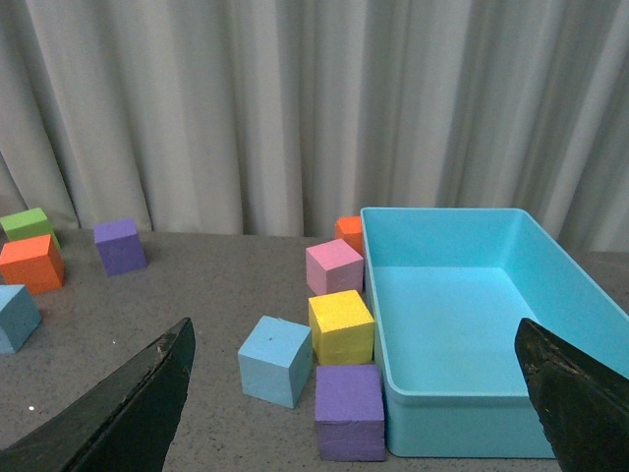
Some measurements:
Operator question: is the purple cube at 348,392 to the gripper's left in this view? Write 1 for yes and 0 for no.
0
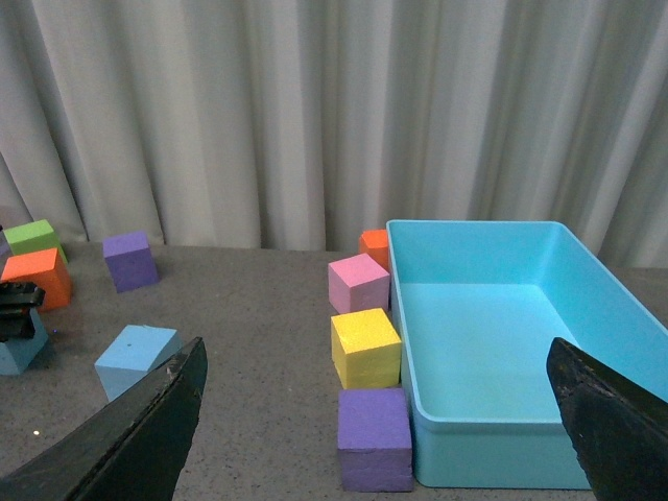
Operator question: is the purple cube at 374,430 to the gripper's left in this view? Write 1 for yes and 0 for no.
0
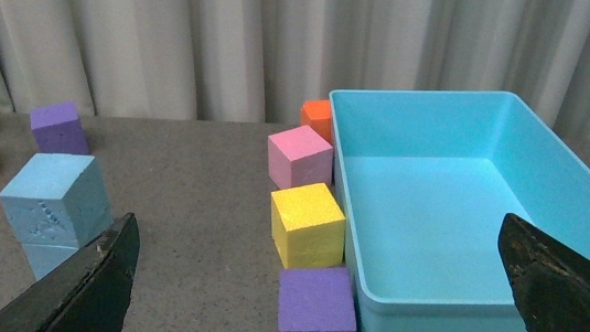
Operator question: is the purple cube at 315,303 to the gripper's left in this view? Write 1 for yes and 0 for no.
0
